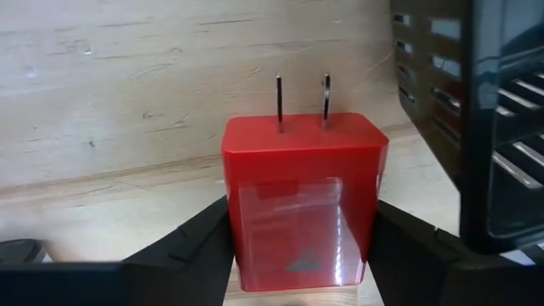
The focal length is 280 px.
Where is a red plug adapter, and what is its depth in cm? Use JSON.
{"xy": [302, 200], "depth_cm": 7.9}
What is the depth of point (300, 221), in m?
0.08
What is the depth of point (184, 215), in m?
0.11
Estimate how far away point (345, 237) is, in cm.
8.6
